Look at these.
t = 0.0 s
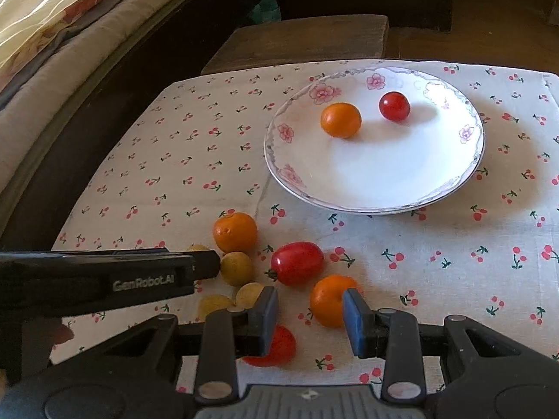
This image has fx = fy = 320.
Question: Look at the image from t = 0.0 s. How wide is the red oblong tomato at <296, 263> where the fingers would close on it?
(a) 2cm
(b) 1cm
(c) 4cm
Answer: c

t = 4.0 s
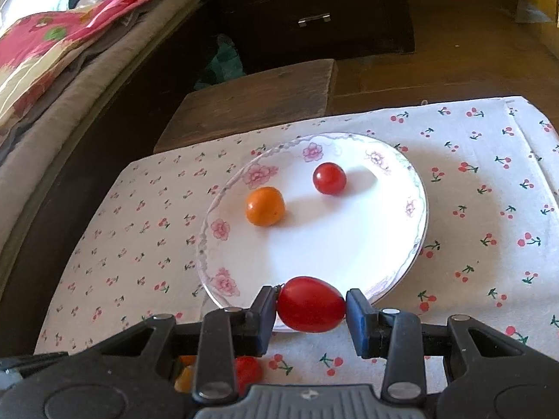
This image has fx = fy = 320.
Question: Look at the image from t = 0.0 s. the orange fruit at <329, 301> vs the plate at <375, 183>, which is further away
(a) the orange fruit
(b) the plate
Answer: b

